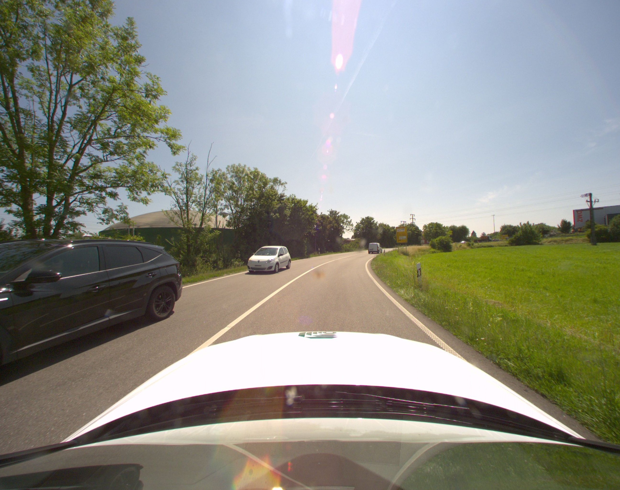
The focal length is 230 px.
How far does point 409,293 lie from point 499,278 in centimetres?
1177

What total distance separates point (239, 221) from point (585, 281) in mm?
22415

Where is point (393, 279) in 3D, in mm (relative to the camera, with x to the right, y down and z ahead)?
(3092, 1383, 9062)

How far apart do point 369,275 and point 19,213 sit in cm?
1245

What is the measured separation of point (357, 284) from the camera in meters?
9.12

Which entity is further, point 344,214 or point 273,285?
point 344,214

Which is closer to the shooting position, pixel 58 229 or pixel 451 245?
pixel 58 229

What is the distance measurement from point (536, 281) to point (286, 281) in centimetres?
1332

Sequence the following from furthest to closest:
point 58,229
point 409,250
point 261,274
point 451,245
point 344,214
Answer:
1. point 451,245
2. point 344,214
3. point 409,250
4. point 261,274
5. point 58,229

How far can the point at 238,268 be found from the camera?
14415 millimetres

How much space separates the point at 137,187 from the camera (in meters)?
8.91

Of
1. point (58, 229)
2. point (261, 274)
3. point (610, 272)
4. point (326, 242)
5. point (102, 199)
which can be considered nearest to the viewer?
point (58, 229)

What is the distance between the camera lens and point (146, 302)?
439 centimetres

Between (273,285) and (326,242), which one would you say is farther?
(326,242)

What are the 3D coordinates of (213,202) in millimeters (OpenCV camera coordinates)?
(-6366, -2550, 14633)

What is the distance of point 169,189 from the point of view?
9625 millimetres

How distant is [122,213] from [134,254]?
6473mm

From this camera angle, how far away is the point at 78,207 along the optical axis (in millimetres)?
8372

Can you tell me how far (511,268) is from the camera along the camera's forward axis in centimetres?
1889

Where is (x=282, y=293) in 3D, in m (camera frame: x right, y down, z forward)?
(-1.02, 1.56, 7.40)

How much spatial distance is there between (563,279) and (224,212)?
22881 mm

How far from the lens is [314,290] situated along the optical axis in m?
7.82

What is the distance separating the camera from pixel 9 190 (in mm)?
6486
